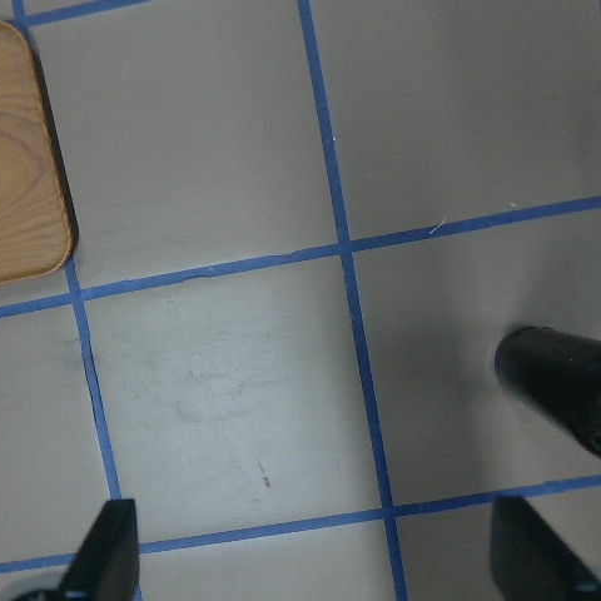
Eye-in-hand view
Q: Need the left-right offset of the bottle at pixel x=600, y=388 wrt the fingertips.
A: right 0.186 m
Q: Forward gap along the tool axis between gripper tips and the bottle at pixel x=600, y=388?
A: 0.181 m
